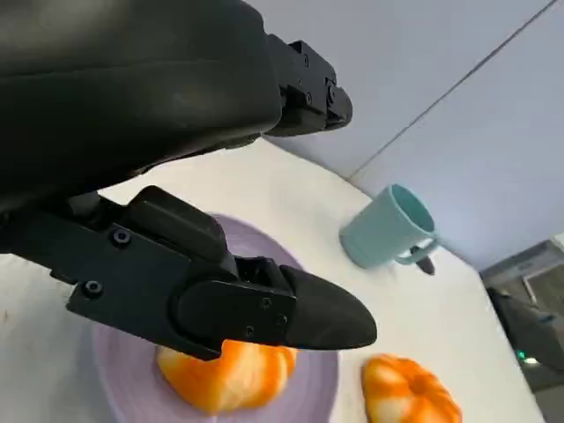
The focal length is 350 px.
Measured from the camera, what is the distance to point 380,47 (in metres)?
0.429

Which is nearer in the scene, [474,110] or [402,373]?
[402,373]

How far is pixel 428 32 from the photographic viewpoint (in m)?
0.411

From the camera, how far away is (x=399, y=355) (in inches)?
15.96

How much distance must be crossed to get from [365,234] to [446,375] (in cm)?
20.8

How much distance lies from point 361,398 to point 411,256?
0.216 metres

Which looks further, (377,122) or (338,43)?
(377,122)

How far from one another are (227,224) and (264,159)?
183 millimetres

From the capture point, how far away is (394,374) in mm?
329

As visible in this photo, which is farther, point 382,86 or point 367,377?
point 382,86

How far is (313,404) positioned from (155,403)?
123mm

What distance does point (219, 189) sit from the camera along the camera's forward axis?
0.389 metres

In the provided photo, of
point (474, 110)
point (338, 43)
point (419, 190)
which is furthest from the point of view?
point (419, 190)

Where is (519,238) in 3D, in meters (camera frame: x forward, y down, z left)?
(0.666, 0.050, -0.451)

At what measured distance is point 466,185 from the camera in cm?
58.2

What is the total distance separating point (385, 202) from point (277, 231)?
0.135m

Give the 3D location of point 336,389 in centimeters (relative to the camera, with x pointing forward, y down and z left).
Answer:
(28.0, 14.4, -4.0)

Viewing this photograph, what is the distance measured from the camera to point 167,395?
8.87 inches

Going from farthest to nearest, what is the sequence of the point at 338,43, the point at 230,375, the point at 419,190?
1. the point at 419,190
2. the point at 338,43
3. the point at 230,375

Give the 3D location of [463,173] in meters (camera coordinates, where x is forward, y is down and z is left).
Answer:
(0.563, -0.065, -0.287)

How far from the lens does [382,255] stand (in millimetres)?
443

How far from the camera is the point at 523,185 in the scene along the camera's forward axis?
57.0 centimetres

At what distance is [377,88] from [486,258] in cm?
47.1
